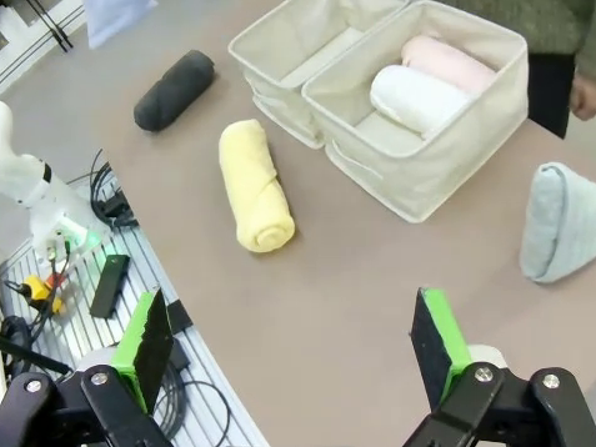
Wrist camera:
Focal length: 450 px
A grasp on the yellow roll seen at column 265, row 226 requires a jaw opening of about 7.8 centimetres.
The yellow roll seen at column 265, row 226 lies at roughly 62.6 centimetres from the camera.
